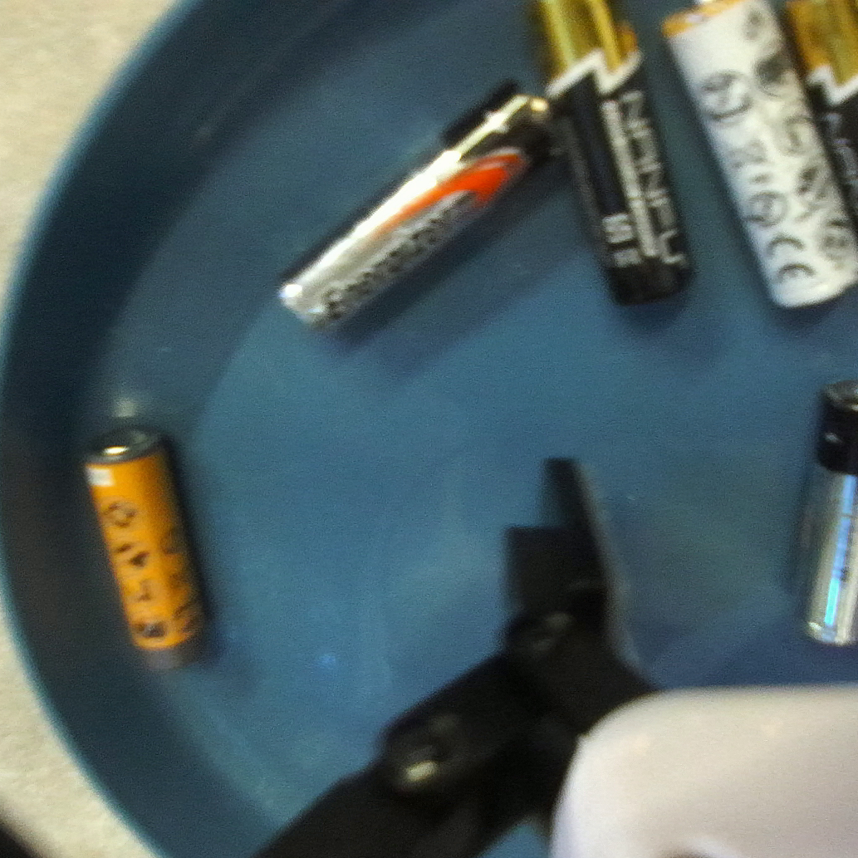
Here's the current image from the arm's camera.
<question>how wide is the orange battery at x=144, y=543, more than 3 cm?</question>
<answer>No</answer>
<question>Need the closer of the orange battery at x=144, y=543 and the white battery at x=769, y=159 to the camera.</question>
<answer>white battery</answer>
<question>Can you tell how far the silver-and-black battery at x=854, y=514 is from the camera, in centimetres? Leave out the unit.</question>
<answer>15.7</answer>
